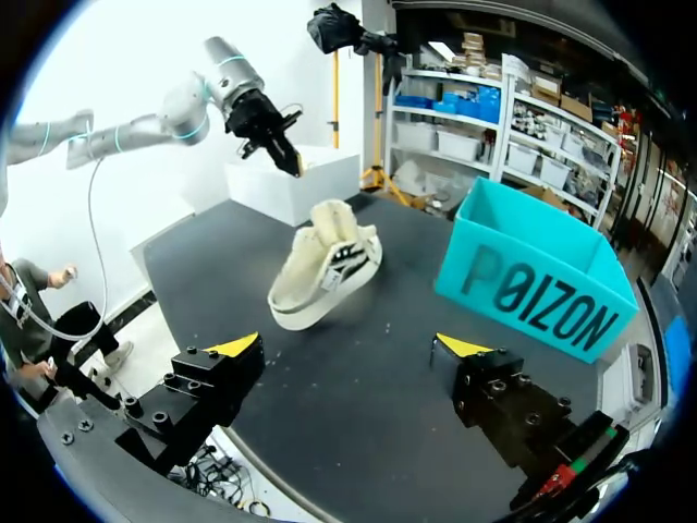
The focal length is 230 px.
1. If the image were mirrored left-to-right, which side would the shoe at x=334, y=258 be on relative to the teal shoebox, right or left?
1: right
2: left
1
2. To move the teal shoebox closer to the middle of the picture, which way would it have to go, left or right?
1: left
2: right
1
